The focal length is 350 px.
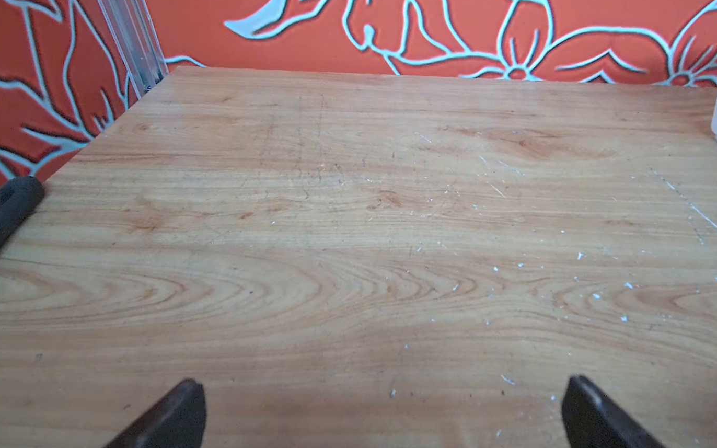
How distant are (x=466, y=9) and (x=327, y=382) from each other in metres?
0.433

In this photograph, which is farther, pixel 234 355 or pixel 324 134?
pixel 324 134

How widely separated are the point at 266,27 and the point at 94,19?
0.181 metres

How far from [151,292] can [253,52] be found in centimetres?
34.1

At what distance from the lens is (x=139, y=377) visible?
19.7 cm

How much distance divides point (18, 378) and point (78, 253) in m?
0.082

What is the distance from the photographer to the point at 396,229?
0.863 feet

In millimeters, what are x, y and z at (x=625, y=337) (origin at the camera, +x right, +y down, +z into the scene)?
(155, 61, 197)

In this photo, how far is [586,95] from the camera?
41.6 cm

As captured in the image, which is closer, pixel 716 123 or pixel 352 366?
pixel 352 366

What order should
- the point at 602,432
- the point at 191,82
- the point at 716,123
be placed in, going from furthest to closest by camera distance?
the point at 191,82, the point at 716,123, the point at 602,432

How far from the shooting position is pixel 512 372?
0.616 feet

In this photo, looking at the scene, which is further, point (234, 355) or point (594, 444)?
point (234, 355)

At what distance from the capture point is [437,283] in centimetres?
22.9

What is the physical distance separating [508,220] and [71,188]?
0.358 m

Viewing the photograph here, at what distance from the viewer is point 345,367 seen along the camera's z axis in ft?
0.638

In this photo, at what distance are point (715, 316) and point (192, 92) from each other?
1.701 ft

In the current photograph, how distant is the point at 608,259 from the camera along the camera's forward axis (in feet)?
0.779

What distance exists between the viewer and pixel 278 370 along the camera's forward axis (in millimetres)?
195

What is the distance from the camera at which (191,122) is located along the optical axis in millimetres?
382

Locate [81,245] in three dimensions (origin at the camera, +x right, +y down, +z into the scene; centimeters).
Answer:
(-19.2, 1.3, 26.3)

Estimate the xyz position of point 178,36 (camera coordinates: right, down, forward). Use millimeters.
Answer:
(-229, -227, 454)

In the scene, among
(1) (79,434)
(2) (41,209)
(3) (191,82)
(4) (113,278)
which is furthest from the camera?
(3) (191,82)
